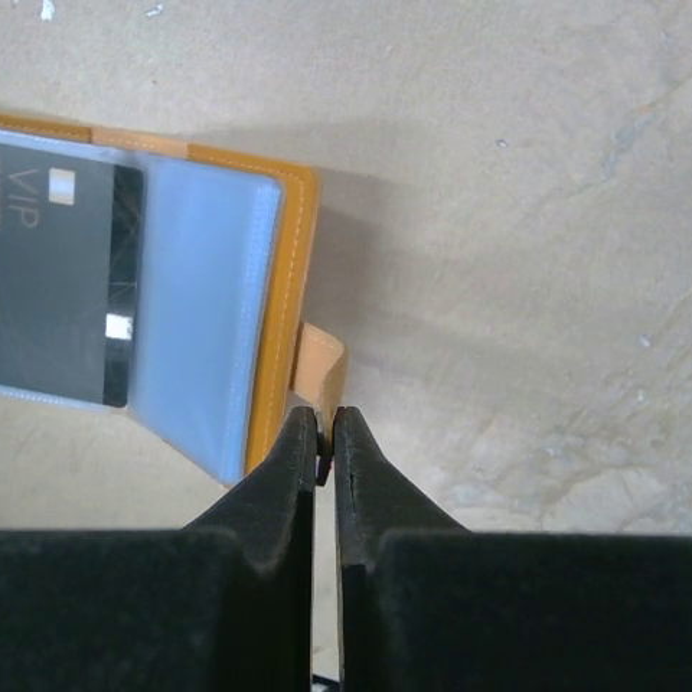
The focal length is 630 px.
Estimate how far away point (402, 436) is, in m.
0.23
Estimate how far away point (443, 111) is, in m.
0.19
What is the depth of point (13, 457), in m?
0.26
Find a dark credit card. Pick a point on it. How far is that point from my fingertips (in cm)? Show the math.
Where the fingertips would meet: pixel (326, 420), depth: about 15.0 cm
Dark credit card: pixel (64, 201), depth: about 20.4 cm
Forward = object depth - fingertip depth = 20.4 - 15.0 = 5.4 cm
Right of the fingertips: about -8.6 cm
Down from the fingertips: about -6.6 cm
Total distance = sqrt(forward^2 + right^2 + down^2) = sqrt(5.4^2 + (-8.6)^2 + (-6.6)^2) = 12.1 cm
